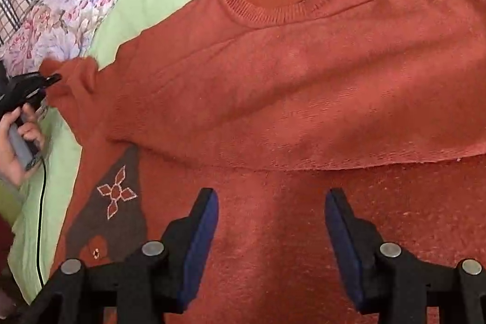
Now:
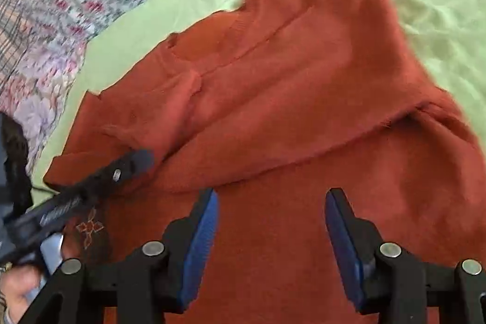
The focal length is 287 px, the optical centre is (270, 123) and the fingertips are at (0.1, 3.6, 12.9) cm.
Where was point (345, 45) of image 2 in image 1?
[468, 33]
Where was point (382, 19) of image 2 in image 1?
out of view
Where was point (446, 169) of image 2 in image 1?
out of view
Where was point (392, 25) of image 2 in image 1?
out of view
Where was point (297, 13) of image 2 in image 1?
out of view
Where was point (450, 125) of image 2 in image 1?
out of view
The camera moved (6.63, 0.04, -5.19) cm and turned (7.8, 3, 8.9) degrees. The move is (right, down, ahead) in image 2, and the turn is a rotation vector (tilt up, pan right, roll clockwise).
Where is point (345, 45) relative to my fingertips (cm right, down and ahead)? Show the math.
Same point in image 1: (468, 33)
Lens distortion: too large to triangulate
Depth: about 21.8 cm
Right of the camera: about 6.0 cm
Down from the camera: about -6.2 cm
Offset = (right, down, depth) - fingertips = (6.0, -6.2, 21.8) - (0.1, 3.6, 12.9) = (5.9, -9.8, 8.9) cm
Between the fingers? no
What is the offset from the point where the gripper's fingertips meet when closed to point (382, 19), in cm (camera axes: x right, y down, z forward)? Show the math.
Same point in image 1: out of view, so can't triangulate
Depth: about 19.6 cm
Right of the camera: about 8.5 cm
Down from the camera: about -7.9 cm
Offset = (right, down, depth) - fingertips = (8.5, -7.9, 19.6) - (0.1, 3.6, 12.9) = (8.4, -11.5, 6.7) cm
Between the fingers? no
